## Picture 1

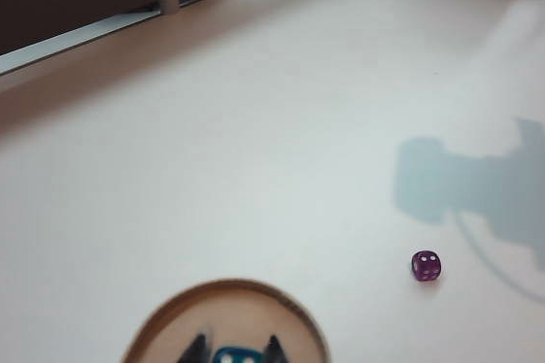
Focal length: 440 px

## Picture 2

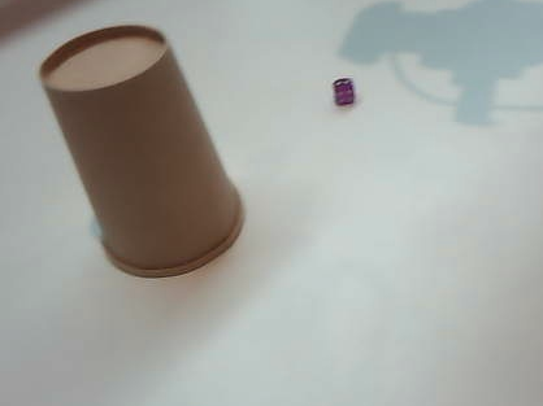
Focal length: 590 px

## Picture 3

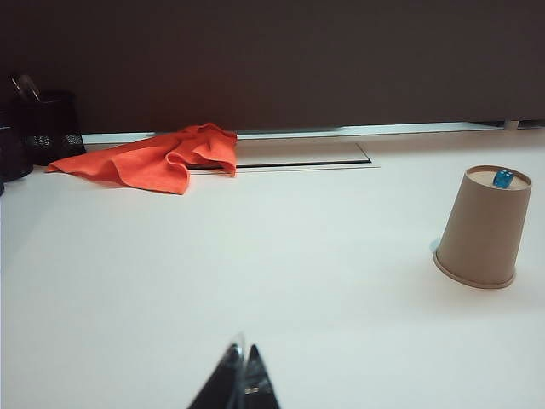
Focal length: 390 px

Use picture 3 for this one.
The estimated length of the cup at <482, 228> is 11.2 centimeters.
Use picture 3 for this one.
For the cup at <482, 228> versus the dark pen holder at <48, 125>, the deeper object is the dark pen holder.
